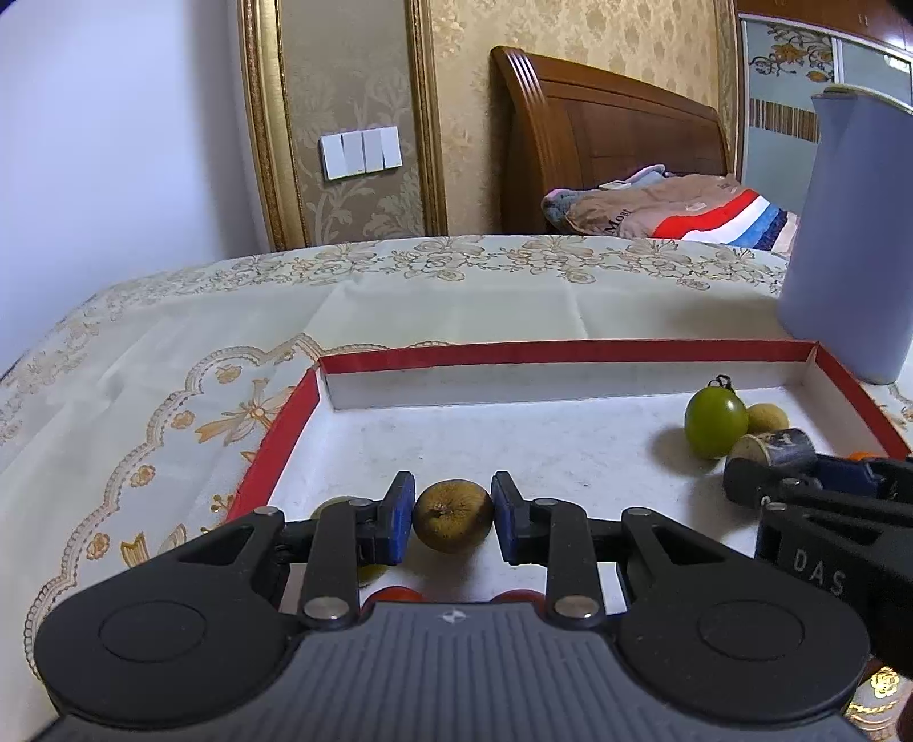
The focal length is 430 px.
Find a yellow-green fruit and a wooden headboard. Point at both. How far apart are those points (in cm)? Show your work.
Yellow-green fruit: pixel (455, 513), depth ≈ 13.2 cm
Wooden headboard: pixel (585, 127), depth ≈ 107.0 cm
Offset across the image ≈ 88.5 cm
Depth offset = 107.0 - 13.2 = 93.8 cm
Straight-line distance = √(offset across the image² + depth offset²) = √(88.5² + 93.8²) = 129.0 cm
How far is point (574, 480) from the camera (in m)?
0.19
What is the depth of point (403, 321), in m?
0.33
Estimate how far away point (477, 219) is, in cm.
107.7
